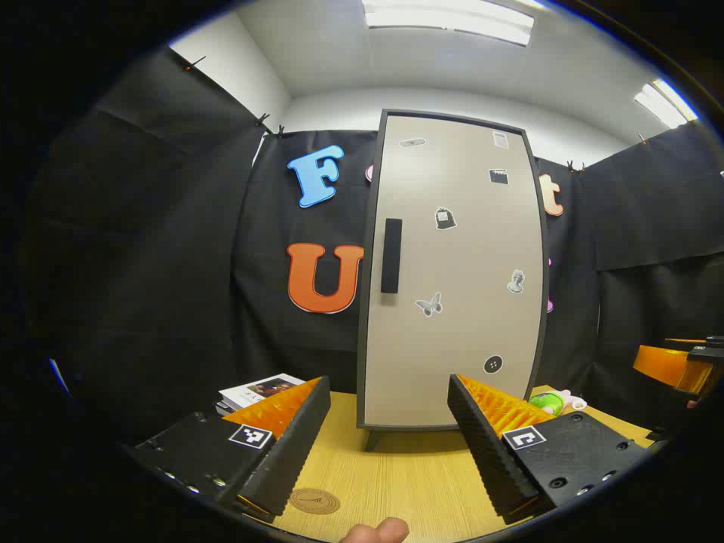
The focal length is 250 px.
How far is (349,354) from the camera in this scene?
81.1 cm

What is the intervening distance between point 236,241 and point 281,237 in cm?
21.2

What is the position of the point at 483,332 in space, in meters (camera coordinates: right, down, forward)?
(0.230, 0.137, 0.410)

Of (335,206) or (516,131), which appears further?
(335,206)

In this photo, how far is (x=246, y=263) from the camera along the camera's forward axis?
914mm

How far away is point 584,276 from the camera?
0.781 metres

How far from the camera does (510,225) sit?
0.419m

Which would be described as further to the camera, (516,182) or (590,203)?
(590,203)

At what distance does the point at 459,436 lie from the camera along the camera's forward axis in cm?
47.4

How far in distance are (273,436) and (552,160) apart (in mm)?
1800

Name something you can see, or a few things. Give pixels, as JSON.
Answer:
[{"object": "coaster", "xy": [314, 501]}]

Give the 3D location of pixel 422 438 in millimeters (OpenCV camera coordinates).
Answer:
(141, 510, 485)

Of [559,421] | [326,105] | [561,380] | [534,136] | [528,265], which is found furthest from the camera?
[326,105]

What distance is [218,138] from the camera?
2.623 ft

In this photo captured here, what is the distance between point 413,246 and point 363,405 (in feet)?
1.238

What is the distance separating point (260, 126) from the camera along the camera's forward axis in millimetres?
1019

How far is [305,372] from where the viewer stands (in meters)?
0.826

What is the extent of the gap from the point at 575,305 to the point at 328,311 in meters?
1.098
